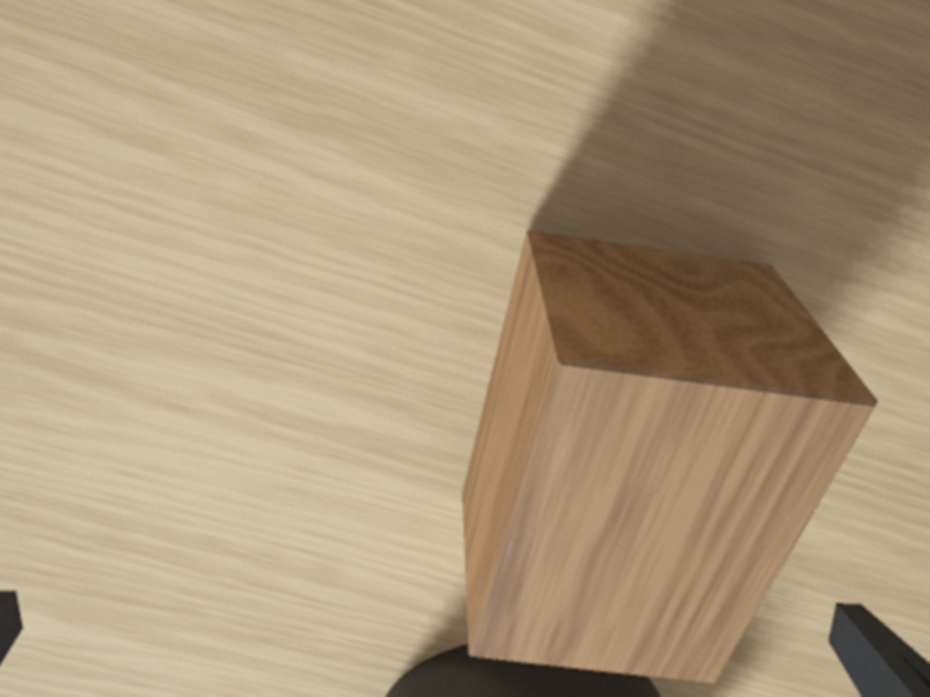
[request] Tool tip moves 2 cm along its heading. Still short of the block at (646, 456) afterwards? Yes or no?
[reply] yes
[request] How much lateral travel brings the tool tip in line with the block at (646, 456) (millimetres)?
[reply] For the block at (646, 456): 38 mm to the right.
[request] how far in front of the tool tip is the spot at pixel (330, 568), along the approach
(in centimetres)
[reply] It's 10.4 cm.
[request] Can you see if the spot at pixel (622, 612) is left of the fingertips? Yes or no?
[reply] no
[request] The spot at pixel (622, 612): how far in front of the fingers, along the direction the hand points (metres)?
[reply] Close to 0.046 m.
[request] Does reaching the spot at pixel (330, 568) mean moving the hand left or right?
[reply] Left!
